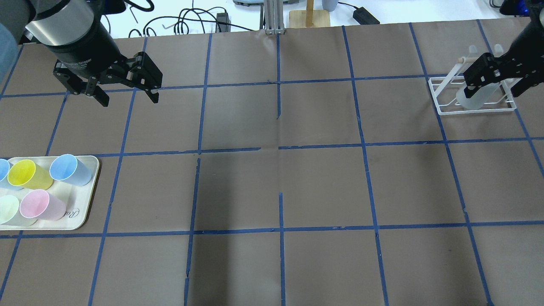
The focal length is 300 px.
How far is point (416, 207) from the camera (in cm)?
78.9
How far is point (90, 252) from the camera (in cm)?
78.9
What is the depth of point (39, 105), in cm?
100.1
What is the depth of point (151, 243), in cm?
78.8
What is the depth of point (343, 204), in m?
0.805
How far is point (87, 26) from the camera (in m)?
0.368
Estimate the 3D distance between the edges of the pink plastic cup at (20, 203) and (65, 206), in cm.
9.9
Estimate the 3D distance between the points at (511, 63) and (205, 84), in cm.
80.4
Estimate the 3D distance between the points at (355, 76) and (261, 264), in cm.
65.3
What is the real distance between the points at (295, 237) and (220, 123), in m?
0.419
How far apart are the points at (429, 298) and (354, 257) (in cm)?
19.1
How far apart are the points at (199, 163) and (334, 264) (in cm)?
46.6
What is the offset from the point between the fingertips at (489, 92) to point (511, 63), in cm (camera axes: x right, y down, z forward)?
-3.4, -2.8, -9.7
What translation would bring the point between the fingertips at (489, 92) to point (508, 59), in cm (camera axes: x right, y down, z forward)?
-4.1, -3.4, -9.7
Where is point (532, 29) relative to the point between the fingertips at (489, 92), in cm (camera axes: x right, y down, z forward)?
-4.0, -6.6, -14.2
